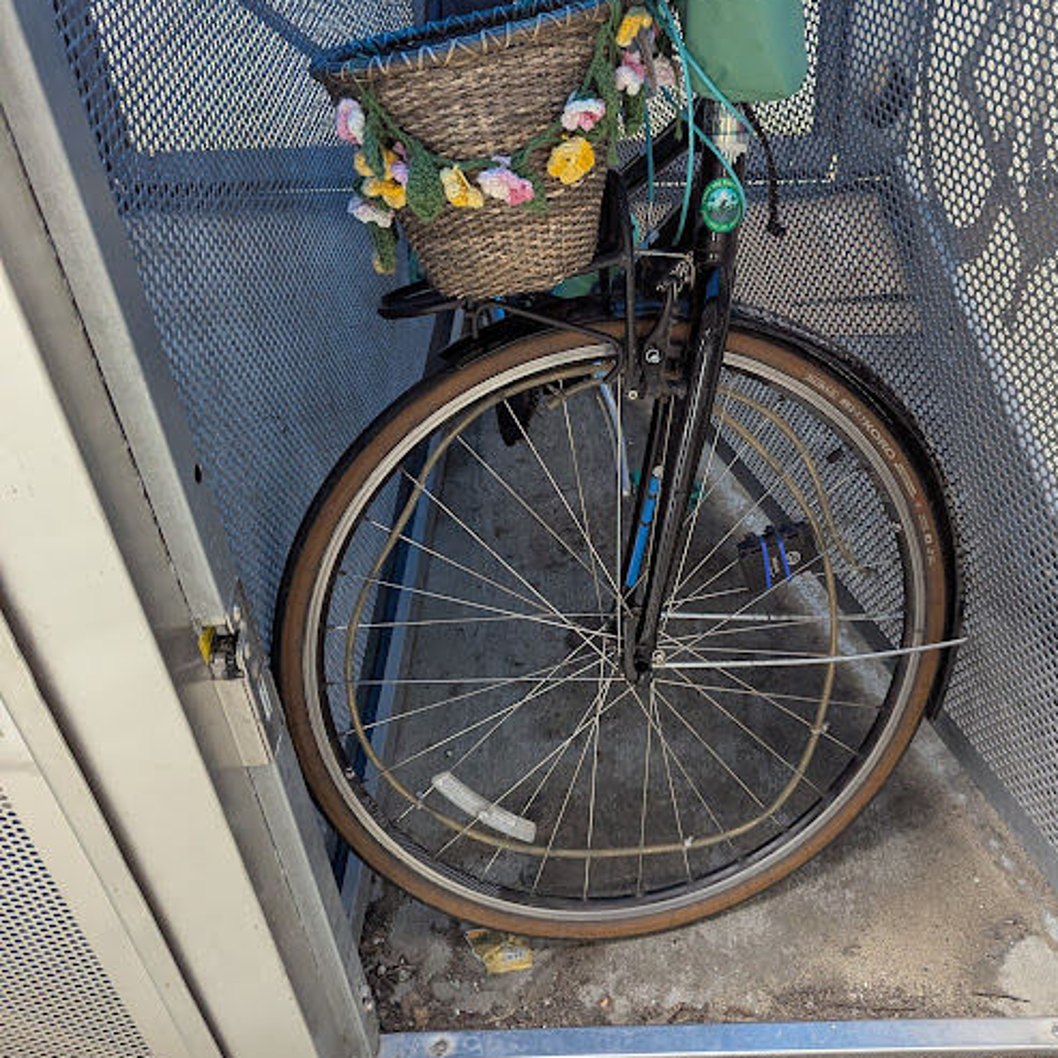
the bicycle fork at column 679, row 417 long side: 0.55 meters.
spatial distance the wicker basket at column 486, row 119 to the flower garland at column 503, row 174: 0.05 meters.
